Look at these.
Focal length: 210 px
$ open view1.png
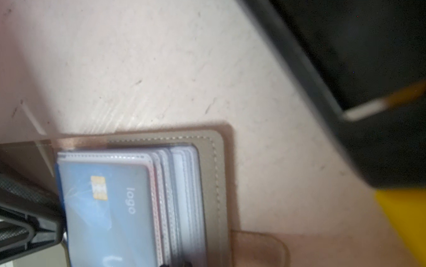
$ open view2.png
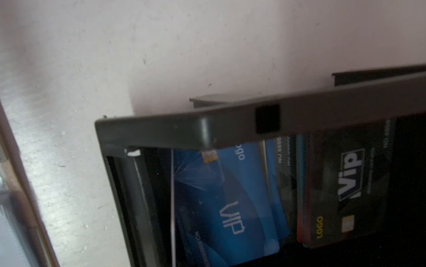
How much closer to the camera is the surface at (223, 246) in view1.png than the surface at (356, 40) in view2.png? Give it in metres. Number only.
0.064
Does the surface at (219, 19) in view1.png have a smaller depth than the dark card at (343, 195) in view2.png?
Yes
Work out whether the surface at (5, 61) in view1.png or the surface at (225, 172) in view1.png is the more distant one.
surface at (5, 61) in view1.png
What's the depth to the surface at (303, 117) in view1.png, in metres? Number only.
0.078
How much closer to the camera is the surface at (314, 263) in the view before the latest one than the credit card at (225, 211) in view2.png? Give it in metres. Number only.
0.048
